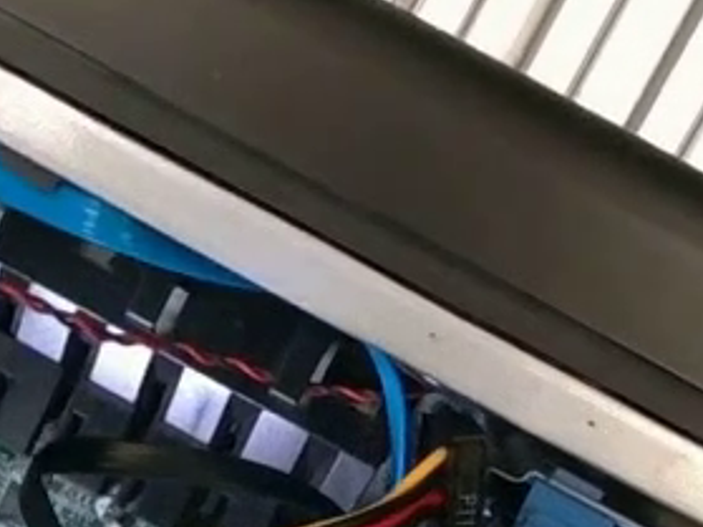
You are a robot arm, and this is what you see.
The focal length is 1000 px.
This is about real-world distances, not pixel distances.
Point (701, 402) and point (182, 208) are 3.4 inches apart.
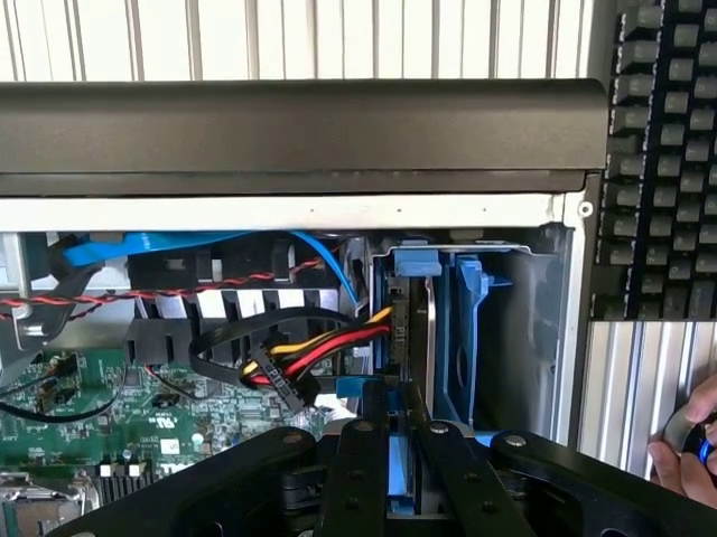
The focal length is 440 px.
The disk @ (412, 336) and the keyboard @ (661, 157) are 8.8 inches apart.
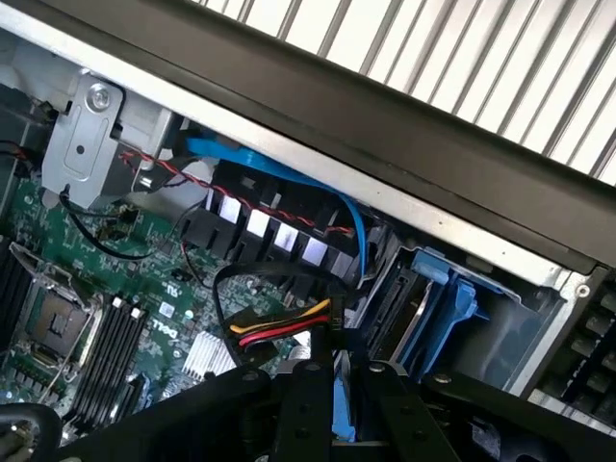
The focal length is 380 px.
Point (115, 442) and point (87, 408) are 14.8 inches apart.
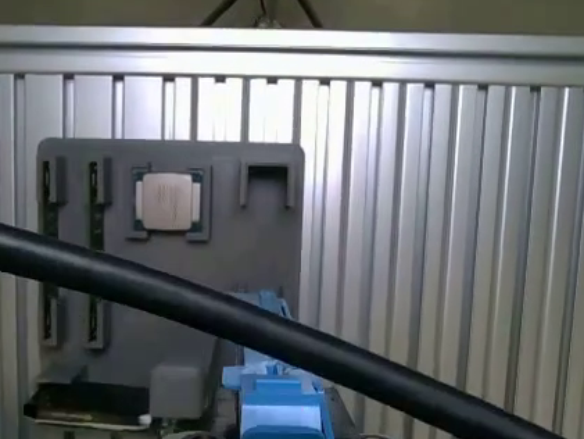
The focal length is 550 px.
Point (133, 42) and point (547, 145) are 12.9 inches apart.
